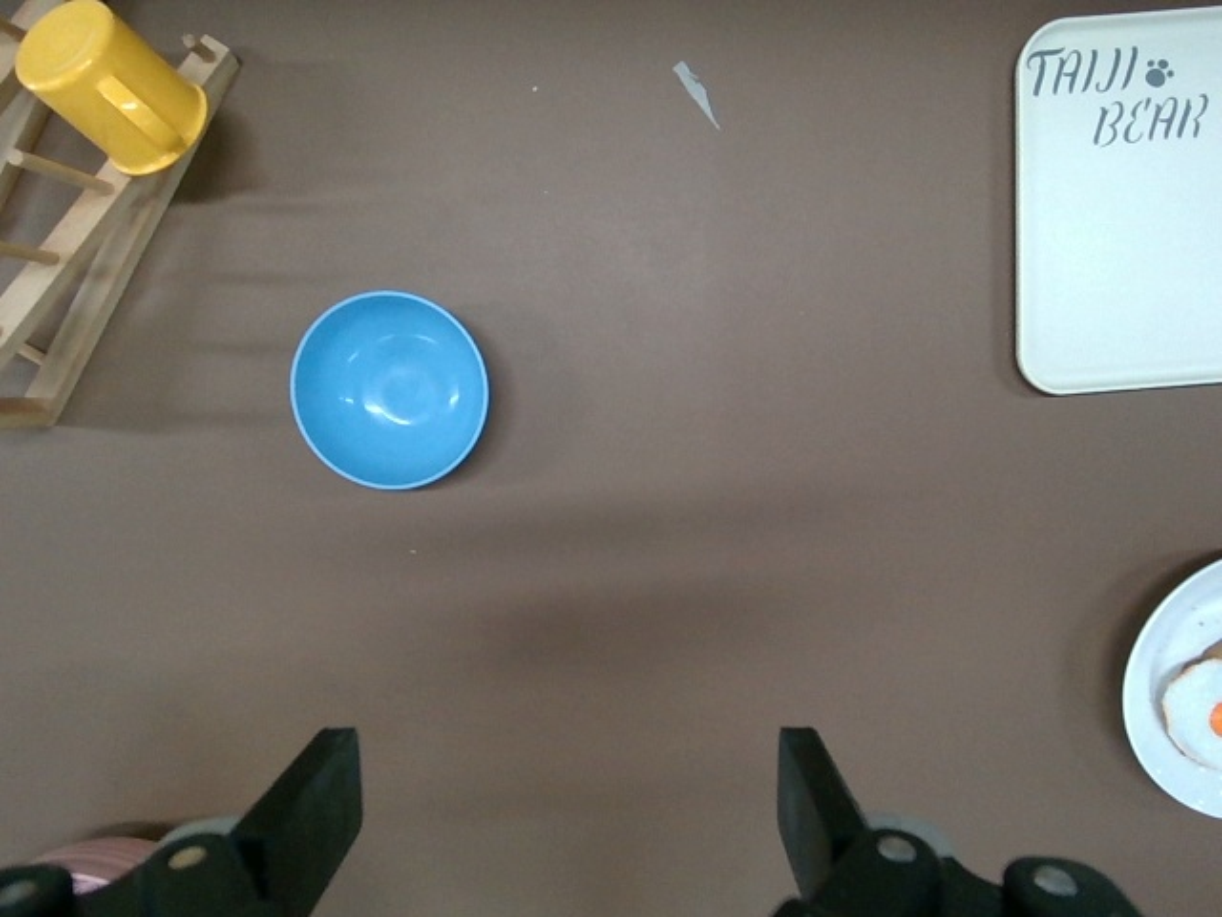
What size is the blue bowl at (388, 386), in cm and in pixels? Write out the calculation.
Physical span: about 13.5 cm
Edge pixels: (389, 291), (389, 488)
Span in pixels = 488 - 291 = 197 px
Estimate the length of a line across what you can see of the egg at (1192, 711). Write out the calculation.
Physical span: about 7.7 cm
Edge pixels: (1192, 663), (1192, 759)
Span in pixels = 759 - 663 = 96 px
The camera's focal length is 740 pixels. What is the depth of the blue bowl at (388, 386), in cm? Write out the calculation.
Distance from the camera = focal length * physical span / span in pixels = 740 * 13.5 / 197 = 50.7 cm
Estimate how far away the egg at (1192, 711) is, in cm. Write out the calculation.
Distance from the camera = focal length * physical span / span in pixels = 740 * 7.7 / 96 = 59.4 cm
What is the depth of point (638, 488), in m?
0.562
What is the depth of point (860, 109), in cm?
52.9
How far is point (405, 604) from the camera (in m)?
0.571
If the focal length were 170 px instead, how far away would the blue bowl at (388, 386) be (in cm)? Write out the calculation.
Distance from the camera = focal length * physical span / span in pixels = 170 * 13.5 / 197 = 11.6 cm
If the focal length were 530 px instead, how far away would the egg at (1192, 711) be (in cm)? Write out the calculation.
Distance from the camera = focal length * physical span / span in pixels = 530 * 7.7 / 96 = 42.5 cm
